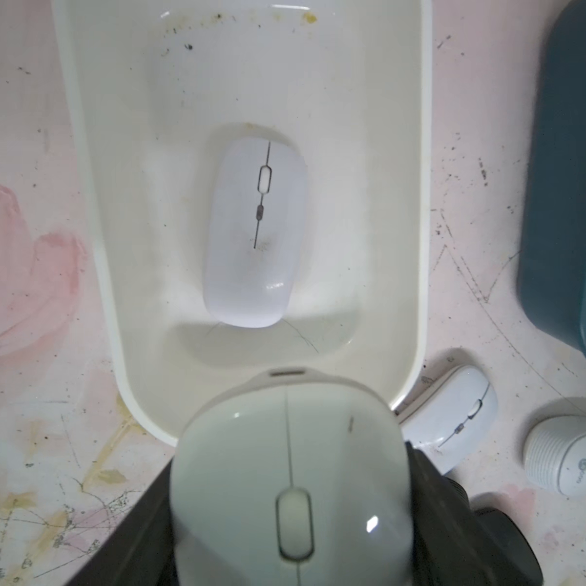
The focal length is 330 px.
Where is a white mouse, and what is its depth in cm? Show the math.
Pixel: (293, 512)
Opposite edges: (170, 477), (409, 477)
Apparent span = 409 − 170 = 239 px
Actual span ≈ 5.5 cm
Distance from the camera = focal length × actual span / apparent span = 330 × 5.5 / 239 = 7.6 cm
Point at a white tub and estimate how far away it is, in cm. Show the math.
Pixel: (419, 203)
Opposite edges: (92, 222), (429, 222)
Apparent span = 429 − 92 = 337 px
Actual span ≈ 16.0 cm
Distance from the camera = focal length × actual span / apparent span = 330 × 16.0 / 337 = 15.7 cm
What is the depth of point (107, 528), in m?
0.248
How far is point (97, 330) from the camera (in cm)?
22.0
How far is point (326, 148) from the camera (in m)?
0.216
